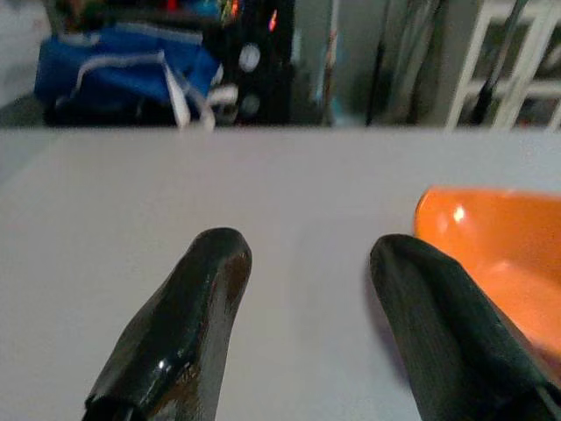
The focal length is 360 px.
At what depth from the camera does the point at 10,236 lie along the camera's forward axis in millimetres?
331

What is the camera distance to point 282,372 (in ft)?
0.738

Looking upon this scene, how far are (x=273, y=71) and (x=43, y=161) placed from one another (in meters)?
0.548

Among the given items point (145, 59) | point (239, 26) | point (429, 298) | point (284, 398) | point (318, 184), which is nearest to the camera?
point (429, 298)

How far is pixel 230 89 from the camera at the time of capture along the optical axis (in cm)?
67.4

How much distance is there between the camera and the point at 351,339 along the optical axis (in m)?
0.245

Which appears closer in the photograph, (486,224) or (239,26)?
(486,224)

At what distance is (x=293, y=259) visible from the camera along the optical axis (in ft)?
1.026

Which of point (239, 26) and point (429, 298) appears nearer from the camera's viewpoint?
point (429, 298)

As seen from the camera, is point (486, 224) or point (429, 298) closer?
point (429, 298)

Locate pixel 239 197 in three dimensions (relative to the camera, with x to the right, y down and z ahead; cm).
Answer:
(-4.8, -1.4, 39.7)

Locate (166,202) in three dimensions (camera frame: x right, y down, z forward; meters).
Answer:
(-0.126, -0.008, 0.387)

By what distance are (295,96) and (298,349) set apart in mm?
775

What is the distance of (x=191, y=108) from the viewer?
59.7 centimetres

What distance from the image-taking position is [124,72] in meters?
0.561

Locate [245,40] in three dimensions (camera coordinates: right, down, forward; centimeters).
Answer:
(-8.3, -38.0, 79.8)

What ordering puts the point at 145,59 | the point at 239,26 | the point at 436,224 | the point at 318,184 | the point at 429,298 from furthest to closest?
the point at 239,26 → the point at 145,59 → the point at 318,184 → the point at 436,224 → the point at 429,298

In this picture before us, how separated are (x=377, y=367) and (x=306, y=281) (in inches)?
3.41

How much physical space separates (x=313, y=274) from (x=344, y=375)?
0.091 metres

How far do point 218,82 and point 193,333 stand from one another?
76.1 cm

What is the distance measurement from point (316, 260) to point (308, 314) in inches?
2.36

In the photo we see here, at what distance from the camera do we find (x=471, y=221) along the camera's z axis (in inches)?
12.09

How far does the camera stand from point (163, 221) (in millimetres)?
357
